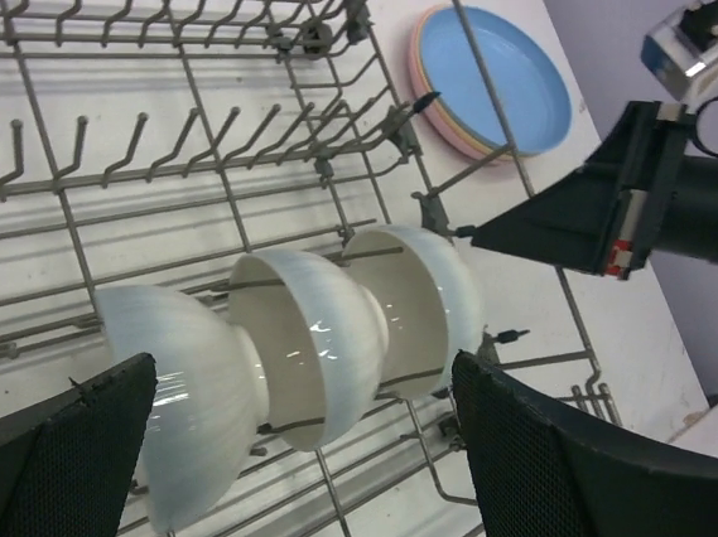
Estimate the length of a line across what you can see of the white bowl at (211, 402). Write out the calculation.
True size: about 9.4 cm
Edges: (169, 290), (218, 500)
Size in pixels = sqrt((218 - 169)^2 + (500 - 290)^2) = 216 px
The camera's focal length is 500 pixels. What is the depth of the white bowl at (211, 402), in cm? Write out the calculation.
Distance = focal length * true size / size in pixels = 500 * 9.4 / 216 = 21.8 cm
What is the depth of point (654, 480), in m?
0.06
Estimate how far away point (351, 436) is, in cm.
38.5
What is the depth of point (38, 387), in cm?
28.9
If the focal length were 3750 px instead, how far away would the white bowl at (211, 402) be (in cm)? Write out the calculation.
Distance = focal length * true size / size in pixels = 3750 * 9.4 / 216 = 163.2 cm
